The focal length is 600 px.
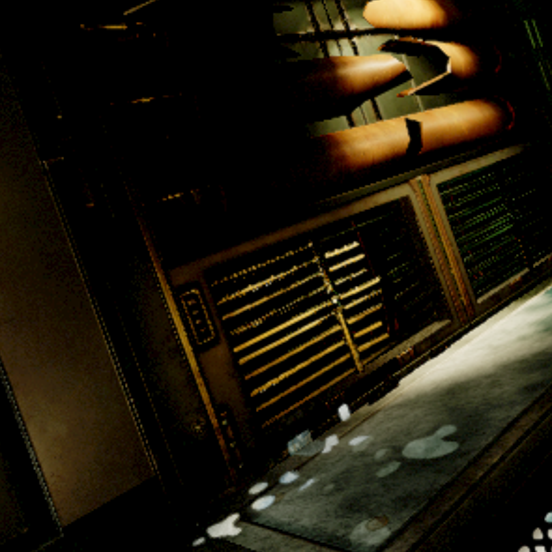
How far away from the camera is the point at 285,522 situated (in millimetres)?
1924

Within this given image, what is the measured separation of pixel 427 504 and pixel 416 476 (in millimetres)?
183

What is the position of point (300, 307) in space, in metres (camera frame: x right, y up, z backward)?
(0.12, -0.14, -2.77)

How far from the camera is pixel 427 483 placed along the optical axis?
1809 millimetres

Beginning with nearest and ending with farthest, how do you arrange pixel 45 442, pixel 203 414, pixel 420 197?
1. pixel 45 442
2. pixel 203 414
3. pixel 420 197

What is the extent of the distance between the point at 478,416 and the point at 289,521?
751mm

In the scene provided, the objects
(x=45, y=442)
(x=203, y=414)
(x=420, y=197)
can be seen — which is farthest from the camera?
(x=420, y=197)

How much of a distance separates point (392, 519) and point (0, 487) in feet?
3.68

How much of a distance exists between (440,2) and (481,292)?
1.79m

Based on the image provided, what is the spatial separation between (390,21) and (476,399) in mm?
2109

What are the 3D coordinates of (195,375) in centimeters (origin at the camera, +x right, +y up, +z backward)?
(-28, -36, -227)

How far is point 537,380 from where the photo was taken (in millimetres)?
2221

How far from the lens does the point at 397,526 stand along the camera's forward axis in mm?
1650

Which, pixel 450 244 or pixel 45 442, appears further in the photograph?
pixel 450 244

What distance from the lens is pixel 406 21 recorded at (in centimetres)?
329

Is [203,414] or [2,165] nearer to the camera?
[2,165]

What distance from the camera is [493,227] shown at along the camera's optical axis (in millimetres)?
3490

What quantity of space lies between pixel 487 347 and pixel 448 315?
0.35 meters

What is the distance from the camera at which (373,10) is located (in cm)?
312

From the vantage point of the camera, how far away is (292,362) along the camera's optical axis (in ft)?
8.86

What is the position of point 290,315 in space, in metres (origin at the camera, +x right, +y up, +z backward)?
(0.08, -0.17, -2.73)

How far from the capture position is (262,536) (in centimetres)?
190
